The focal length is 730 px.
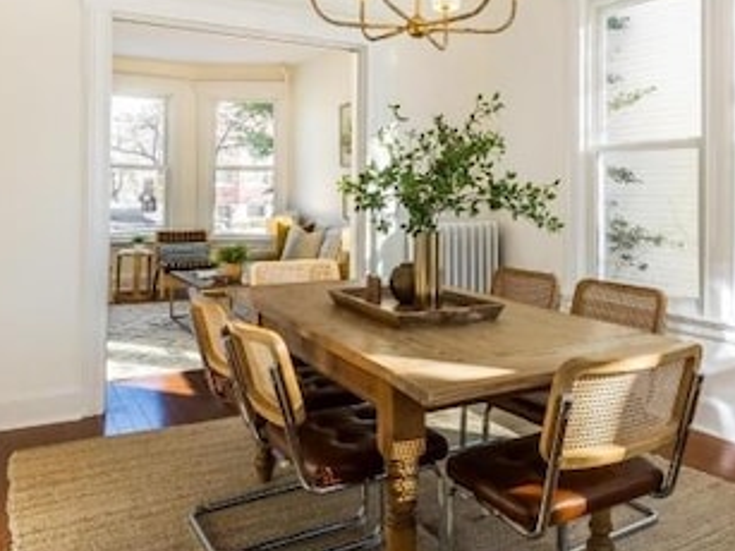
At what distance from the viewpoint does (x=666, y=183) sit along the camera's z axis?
3.72 metres

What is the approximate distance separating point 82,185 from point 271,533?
2.19m

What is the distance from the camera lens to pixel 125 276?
8.02 metres

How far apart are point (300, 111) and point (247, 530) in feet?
20.8

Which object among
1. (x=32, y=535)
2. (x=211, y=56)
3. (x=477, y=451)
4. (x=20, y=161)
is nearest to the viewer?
(x=477, y=451)

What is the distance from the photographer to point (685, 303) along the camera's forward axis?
3.66 meters

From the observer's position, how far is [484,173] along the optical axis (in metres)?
2.31

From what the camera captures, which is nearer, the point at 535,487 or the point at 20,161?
the point at 535,487

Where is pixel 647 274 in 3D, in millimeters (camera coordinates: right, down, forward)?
(1572, -6, 3918)

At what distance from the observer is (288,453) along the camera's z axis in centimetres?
208

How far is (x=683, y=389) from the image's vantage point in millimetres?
1795

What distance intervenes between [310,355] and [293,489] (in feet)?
2.94

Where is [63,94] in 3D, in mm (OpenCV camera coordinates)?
(-1530, -947, 3915)

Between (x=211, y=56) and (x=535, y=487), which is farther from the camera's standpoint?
(x=211, y=56)

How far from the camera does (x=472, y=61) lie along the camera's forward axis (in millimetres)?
4961

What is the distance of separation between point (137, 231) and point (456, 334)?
6758 mm

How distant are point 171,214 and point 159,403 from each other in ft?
14.8

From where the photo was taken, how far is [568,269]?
4.37 meters

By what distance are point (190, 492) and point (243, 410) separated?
952 millimetres

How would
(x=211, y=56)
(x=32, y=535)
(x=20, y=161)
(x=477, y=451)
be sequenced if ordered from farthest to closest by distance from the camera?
(x=211, y=56) > (x=20, y=161) > (x=32, y=535) > (x=477, y=451)

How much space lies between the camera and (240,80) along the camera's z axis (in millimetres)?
8506

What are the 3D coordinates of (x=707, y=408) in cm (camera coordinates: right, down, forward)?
(167, 65, 347)
